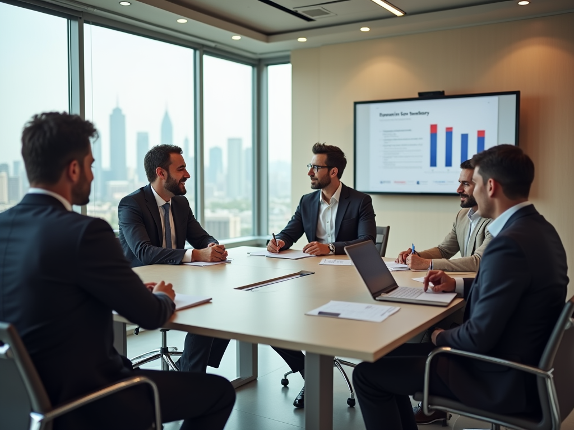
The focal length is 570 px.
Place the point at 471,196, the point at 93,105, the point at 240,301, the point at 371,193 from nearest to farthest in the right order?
the point at 240,301 < the point at 471,196 < the point at 93,105 < the point at 371,193

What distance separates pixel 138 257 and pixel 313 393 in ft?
6.43

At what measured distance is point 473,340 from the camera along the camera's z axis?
2.01m

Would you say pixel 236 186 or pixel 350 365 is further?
pixel 236 186

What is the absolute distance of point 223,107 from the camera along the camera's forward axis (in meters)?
6.83

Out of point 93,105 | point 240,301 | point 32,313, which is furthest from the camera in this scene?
point 93,105

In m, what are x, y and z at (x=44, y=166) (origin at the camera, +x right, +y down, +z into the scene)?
(-0.76, -0.15, 1.78)

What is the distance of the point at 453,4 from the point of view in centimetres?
529

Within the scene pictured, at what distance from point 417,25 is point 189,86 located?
8.26 feet

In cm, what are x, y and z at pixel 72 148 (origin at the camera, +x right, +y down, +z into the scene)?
(-68, -21, 180)

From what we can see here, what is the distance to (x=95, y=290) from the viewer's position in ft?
5.67

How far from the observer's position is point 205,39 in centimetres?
619

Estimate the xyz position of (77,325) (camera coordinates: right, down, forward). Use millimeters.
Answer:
(-636, 334, 1717)

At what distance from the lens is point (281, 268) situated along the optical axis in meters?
3.42

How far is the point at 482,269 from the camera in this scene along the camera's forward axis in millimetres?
2072

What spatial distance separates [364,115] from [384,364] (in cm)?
429

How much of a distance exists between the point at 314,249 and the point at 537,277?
208 centimetres

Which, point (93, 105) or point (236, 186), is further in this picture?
point (236, 186)

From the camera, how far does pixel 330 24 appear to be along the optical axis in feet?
19.5

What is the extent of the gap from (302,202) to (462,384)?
103 inches

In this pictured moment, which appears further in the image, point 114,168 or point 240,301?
point 114,168

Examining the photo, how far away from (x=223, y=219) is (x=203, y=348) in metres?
3.64

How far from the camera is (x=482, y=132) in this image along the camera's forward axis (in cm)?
551
